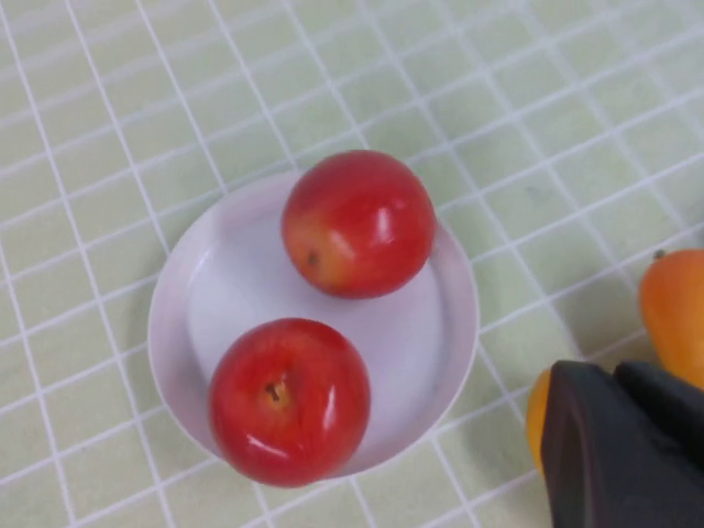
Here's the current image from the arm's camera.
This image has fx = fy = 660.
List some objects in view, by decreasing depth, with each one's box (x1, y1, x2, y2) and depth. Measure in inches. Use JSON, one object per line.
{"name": "white plate", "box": [148, 173, 479, 476], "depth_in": 15.9}
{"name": "orange fruit", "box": [639, 249, 704, 389], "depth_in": 12.9}
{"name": "red apple", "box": [282, 150, 437, 298], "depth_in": 12.6}
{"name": "red apple", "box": [209, 318, 371, 487], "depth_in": 11.8}

